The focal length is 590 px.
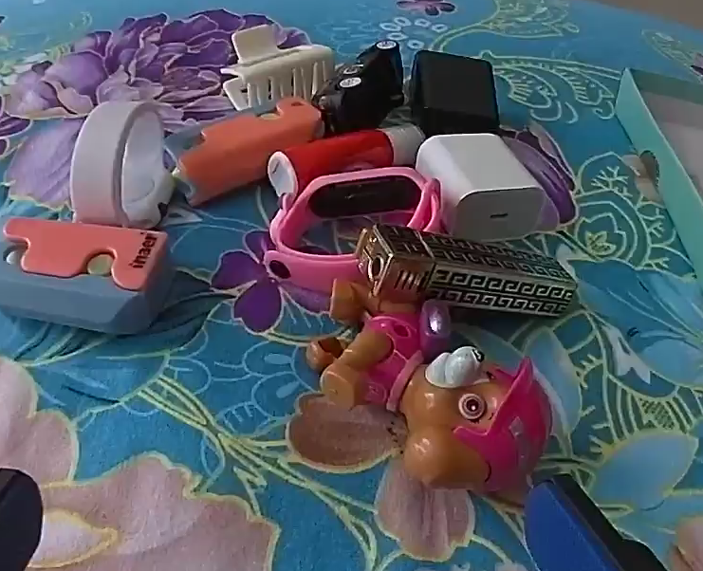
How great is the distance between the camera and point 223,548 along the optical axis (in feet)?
0.463

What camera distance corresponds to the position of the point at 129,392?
171mm

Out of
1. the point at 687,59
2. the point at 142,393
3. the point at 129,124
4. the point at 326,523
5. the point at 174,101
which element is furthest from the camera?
the point at 687,59

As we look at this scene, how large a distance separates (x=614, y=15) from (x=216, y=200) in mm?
376

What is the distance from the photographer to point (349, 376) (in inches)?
5.82

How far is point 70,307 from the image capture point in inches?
7.01

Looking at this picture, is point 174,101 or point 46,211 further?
point 174,101

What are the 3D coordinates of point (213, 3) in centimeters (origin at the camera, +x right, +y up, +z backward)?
(-9.5, 20.7, -38.2)

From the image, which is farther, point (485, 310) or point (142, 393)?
point (485, 310)

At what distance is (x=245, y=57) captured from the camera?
0.288 m

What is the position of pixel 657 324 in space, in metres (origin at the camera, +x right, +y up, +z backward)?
(0.121, -0.014, -0.207)

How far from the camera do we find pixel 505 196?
0.221m

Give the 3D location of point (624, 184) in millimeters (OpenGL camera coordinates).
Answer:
(138, 51, -268)

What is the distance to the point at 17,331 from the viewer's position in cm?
18.4

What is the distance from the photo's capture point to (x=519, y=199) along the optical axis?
22.4 cm

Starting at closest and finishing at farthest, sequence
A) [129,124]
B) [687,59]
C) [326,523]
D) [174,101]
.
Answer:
[326,523], [129,124], [174,101], [687,59]

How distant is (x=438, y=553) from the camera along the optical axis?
0.477 ft

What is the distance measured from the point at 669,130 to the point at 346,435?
0.274 meters

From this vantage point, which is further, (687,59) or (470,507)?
(687,59)

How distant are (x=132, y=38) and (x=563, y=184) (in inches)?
11.11

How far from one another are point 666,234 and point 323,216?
0.160m

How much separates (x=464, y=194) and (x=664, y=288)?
0.317 ft

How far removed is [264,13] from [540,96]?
19.2 cm
